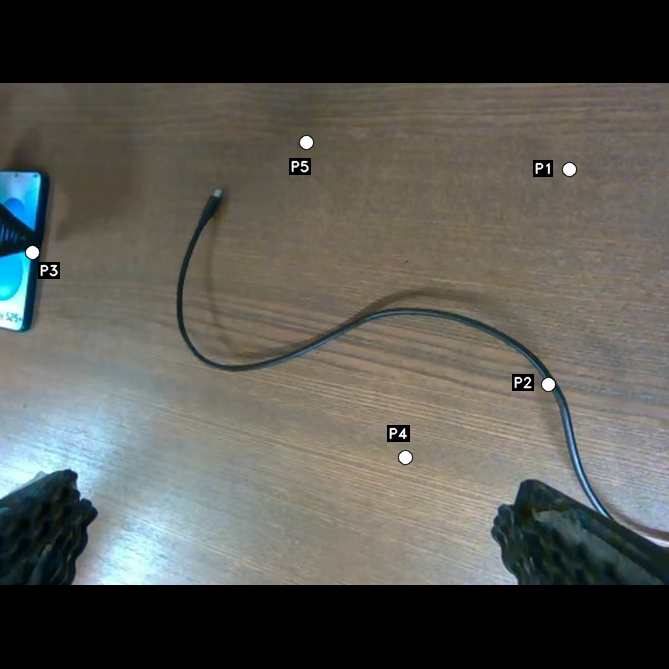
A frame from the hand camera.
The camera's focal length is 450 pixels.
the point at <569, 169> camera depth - 29.9 cm
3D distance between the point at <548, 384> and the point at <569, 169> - 13.8 cm
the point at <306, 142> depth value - 35.0 cm
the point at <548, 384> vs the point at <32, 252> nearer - the point at <548, 384>
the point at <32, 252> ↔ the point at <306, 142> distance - 29.2 cm
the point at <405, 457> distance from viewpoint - 32.2 cm
